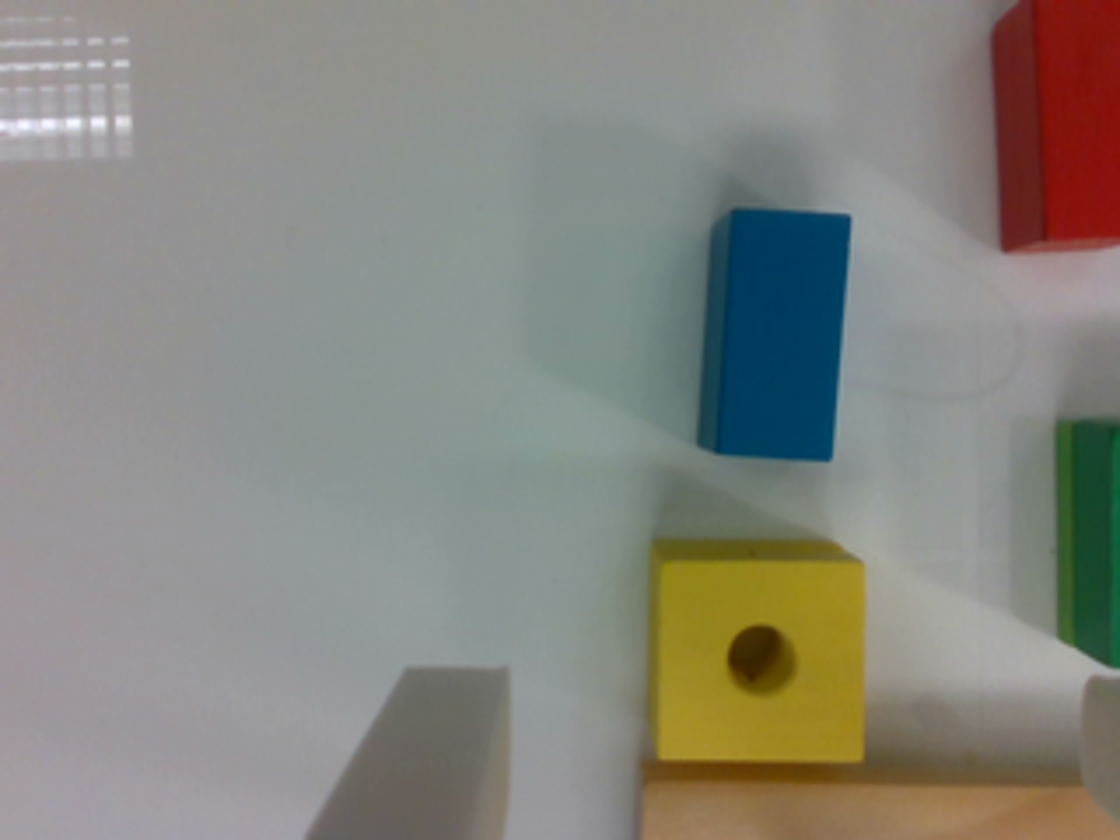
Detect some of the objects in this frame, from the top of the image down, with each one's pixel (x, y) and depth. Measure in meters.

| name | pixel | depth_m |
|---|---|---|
| red block | [1055, 61] | 0.257 |
| blue rectangular block | [778, 278] | 0.261 |
| yellow block with hole | [757, 649] | 0.286 |
| light wooden block | [684, 803] | 0.278 |

